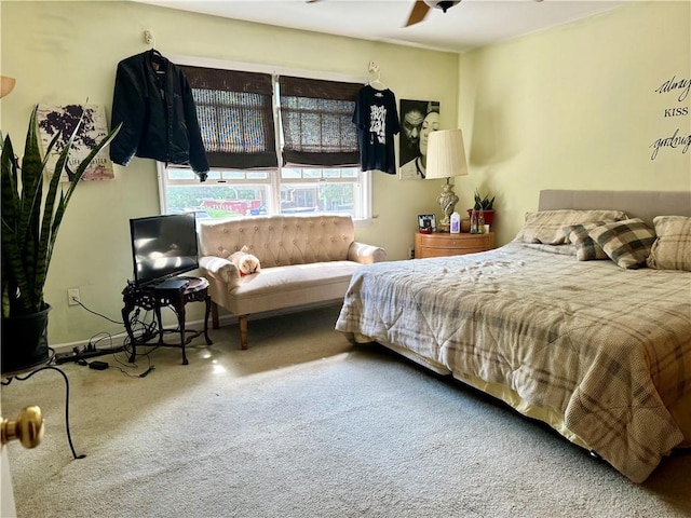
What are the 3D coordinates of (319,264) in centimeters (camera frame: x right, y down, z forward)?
(-22, 5, 396)

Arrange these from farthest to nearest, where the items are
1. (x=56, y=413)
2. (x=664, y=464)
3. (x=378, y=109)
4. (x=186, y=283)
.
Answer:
1. (x=378, y=109)
2. (x=186, y=283)
3. (x=56, y=413)
4. (x=664, y=464)

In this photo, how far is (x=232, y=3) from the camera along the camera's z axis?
3484 mm

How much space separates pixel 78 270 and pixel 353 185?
8.45 ft

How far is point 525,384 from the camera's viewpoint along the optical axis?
2109 millimetres

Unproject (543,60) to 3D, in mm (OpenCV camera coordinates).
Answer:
(1781, -1781, 4223)

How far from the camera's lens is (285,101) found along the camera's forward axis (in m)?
4.12

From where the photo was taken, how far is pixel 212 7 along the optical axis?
3.55 meters

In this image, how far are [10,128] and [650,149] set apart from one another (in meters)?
4.55

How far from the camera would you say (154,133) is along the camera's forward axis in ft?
11.3

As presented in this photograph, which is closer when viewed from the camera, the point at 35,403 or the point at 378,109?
the point at 35,403

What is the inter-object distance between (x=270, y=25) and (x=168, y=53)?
2.98 feet

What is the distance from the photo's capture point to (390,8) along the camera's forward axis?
12.0 ft

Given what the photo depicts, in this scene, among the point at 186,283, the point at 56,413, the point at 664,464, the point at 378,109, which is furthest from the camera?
the point at 378,109

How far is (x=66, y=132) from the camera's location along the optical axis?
3240 mm

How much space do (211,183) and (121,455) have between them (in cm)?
238

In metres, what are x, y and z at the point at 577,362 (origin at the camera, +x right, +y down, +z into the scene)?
(0.95, 0.42, 1.93)

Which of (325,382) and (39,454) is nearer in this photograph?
(39,454)

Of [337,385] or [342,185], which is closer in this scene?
[337,385]

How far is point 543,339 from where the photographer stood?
6.75 ft

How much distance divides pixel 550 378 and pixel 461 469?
0.54 m

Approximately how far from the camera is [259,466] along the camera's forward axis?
2.02 meters

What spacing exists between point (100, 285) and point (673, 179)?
14.1ft
